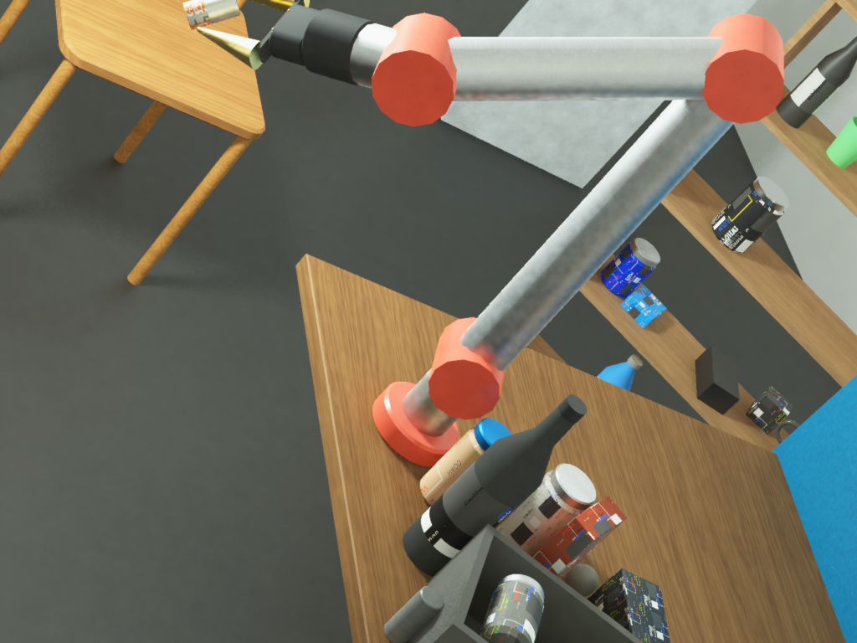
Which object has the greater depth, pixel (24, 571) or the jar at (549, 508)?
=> pixel (24, 571)
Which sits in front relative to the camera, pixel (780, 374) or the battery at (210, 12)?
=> battery at (210, 12)
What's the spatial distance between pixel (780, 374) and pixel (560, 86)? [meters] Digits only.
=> 3.50
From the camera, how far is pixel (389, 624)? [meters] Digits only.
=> 2.33
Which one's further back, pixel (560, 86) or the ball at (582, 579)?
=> ball at (582, 579)
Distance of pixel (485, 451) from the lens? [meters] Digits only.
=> 2.40
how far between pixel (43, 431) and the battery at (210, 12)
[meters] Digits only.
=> 1.44
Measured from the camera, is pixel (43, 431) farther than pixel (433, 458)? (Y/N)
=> Y
